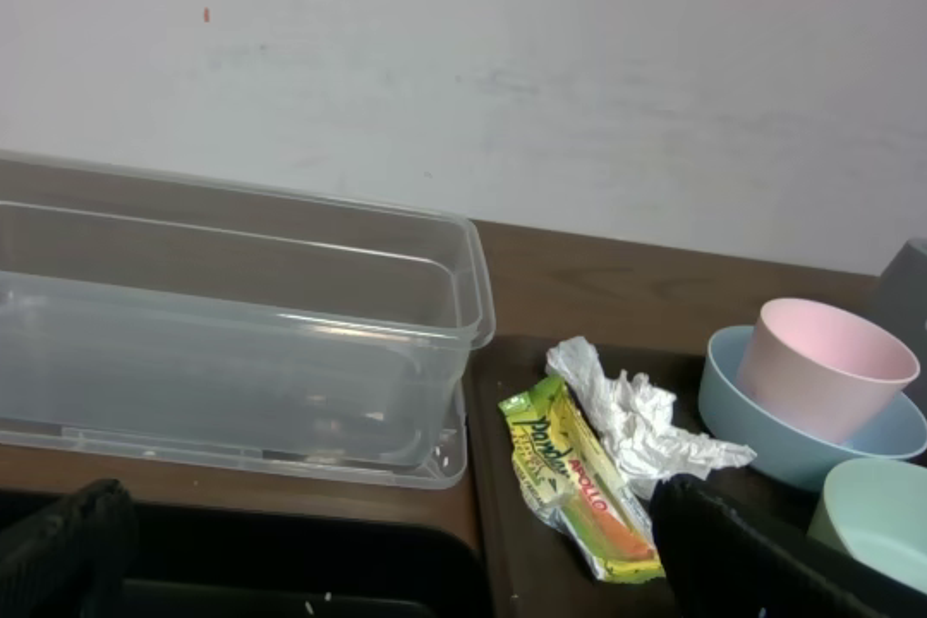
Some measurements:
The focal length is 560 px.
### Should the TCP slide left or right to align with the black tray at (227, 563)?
left

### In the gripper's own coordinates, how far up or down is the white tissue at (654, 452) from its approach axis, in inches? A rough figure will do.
down by 5 in

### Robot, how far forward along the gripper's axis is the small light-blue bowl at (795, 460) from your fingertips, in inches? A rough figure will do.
7 in

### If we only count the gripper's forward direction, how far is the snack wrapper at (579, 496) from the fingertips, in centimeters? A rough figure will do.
15 cm

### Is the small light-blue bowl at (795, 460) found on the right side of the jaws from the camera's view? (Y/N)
Y

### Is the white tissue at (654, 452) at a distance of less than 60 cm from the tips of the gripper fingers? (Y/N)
Y

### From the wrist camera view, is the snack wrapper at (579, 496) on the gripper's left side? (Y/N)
N

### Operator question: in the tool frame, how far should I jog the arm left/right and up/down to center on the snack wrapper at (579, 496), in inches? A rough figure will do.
right by 4 in / down by 6 in

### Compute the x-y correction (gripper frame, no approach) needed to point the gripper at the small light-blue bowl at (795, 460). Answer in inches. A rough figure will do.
right by 9 in / down by 6 in

